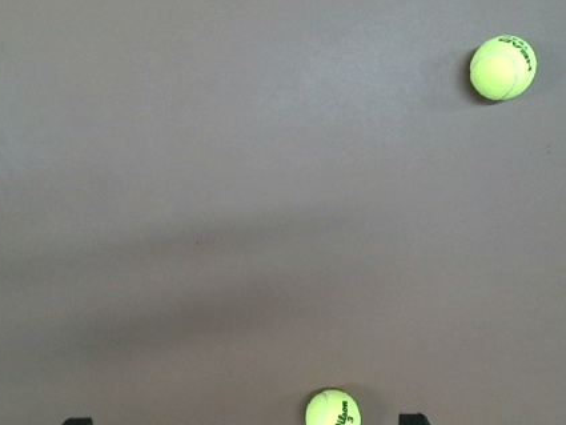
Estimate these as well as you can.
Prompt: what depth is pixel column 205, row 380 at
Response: 0.665 metres

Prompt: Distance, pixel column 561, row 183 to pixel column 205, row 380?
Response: 0.504 metres

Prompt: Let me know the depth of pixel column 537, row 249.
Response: 0.624 metres

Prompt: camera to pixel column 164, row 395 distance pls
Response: 0.670 metres

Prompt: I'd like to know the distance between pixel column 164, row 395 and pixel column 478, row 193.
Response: 0.474 metres

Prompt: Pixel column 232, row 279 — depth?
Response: 0.644 metres

